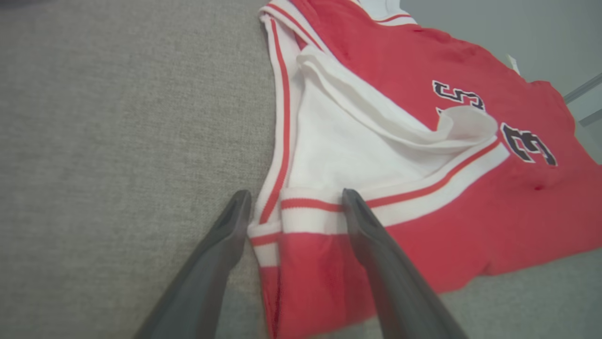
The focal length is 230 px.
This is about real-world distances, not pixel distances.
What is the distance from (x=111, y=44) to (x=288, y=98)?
89 mm

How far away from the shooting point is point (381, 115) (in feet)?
0.423

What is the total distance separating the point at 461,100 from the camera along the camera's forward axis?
194mm

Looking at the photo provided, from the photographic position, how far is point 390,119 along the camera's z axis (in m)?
0.129

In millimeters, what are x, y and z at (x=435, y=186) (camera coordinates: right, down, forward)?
(75, 4, 128)

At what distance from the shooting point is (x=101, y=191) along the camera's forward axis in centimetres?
8.1

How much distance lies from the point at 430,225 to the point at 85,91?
17.2 centimetres

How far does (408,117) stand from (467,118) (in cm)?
5.0

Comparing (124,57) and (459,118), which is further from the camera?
(459,118)

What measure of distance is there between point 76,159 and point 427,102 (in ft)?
0.680

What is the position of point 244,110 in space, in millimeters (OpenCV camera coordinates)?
(-29, -35, 116)

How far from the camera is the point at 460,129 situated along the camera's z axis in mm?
151

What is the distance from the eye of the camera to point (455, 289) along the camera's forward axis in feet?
0.374

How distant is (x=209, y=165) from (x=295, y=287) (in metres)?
0.061

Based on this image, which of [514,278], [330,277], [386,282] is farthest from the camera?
[514,278]

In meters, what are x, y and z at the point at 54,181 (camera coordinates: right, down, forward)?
(-0.088, 0.001, 0.077)

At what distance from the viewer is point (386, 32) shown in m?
0.200

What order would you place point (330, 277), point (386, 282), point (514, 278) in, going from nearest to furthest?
point (386, 282) < point (330, 277) < point (514, 278)

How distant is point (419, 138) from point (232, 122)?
0.339 feet

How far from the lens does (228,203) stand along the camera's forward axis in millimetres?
90

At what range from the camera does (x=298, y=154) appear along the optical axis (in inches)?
4.43

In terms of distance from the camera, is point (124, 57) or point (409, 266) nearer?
point (409, 266)
